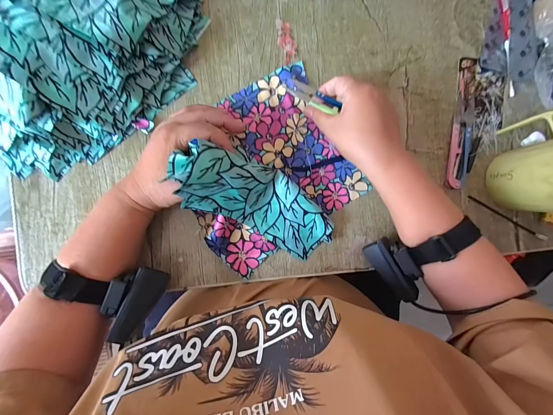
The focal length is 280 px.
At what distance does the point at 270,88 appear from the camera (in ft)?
1.085

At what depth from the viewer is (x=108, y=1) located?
0.269m

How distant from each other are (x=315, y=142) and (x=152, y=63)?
0.654 ft

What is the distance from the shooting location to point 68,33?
0.857 feet

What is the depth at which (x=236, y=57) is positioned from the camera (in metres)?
0.328

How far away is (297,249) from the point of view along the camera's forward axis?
1.088 ft

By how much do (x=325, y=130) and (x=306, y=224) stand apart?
0.108 m

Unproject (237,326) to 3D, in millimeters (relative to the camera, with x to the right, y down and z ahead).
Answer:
(-32, 97, 226)

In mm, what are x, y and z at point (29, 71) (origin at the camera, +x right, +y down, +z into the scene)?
(-224, -123, 252)

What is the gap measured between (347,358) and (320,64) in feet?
1.023

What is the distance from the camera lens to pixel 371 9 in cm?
34.0

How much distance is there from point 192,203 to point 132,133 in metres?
0.121

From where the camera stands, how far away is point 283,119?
0.332 m

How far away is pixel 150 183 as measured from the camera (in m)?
0.266

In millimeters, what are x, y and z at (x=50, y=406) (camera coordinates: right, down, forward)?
(-163, 143, 200)

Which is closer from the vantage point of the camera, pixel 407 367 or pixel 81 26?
pixel 407 367

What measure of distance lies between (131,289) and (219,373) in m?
0.122

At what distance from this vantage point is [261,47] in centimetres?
33.1

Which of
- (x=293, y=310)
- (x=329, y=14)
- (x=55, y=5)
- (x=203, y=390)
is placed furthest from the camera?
(x=329, y=14)

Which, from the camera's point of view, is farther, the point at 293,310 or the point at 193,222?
the point at 193,222

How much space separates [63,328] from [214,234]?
0.508 feet

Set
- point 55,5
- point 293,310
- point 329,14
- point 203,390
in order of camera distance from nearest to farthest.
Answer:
point 203,390, point 293,310, point 55,5, point 329,14

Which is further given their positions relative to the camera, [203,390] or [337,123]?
[337,123]
